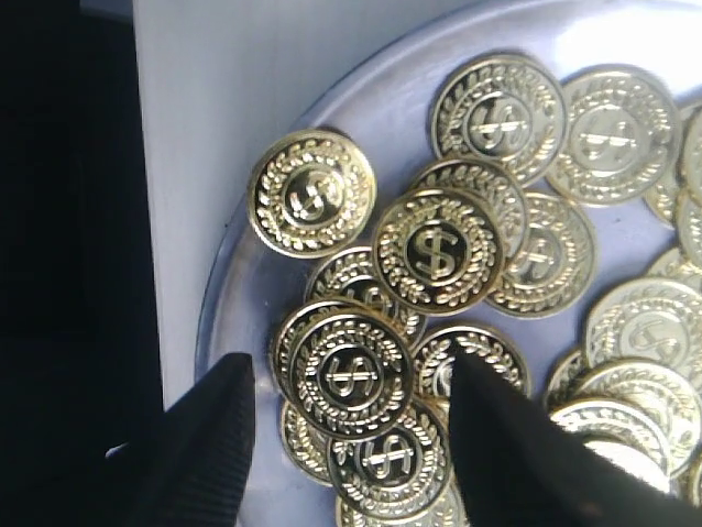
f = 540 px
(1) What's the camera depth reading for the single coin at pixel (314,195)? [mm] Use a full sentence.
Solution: From the viewpoint of this photo, the single coin at pixel (314,195) is 140 millimeters away.
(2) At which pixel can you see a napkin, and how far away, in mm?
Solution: I don't see a napkin.
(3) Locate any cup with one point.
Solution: I can't find the cup in this picture.
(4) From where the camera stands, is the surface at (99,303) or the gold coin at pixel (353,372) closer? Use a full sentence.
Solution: Measured from the camera, the closer of the surface at (99,303) and the gold coin at pixel (353,372) is the gold coin at pixel (353,372).
